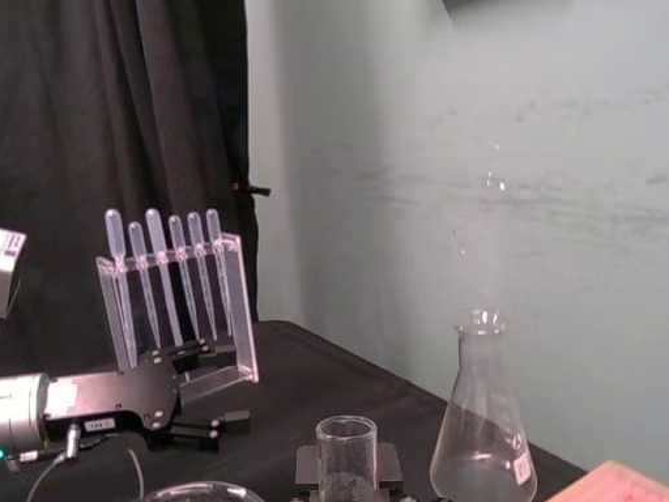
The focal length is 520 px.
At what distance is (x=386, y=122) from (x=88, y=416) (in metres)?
0.774

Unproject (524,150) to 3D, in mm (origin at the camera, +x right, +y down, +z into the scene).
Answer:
(269, -141, 745)

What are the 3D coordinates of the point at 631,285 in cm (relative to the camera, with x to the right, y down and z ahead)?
(37.1, 4.4, 65.0)

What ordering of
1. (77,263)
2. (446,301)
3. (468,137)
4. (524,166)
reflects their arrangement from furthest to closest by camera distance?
(77,263) → (446,301) → (468,137) → (524,166)

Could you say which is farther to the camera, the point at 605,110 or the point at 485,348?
the point at 605,110

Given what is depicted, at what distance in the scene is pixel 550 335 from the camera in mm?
764

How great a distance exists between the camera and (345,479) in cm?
14.4

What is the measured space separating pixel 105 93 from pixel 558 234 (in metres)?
0.884

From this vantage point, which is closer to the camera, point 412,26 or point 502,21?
point 502,21

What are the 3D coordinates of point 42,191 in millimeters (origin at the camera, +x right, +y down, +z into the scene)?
(-637, -130, 1102)

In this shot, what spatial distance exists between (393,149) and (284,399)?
55.0 cm

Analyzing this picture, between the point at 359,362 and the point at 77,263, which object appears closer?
the point at 359,362

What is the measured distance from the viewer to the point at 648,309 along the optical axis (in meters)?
0.636

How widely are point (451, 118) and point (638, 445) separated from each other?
21.46 inches

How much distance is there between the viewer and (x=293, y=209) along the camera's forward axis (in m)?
1.360

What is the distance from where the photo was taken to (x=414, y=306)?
1019 mm

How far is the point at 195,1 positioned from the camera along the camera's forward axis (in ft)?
3.095

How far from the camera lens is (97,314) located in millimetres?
1188

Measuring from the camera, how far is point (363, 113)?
3.403ft

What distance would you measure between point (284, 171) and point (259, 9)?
0.402 meters

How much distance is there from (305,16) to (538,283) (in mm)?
768

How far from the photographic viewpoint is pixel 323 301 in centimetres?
132.7

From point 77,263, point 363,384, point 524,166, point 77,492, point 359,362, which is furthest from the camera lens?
point 77,263
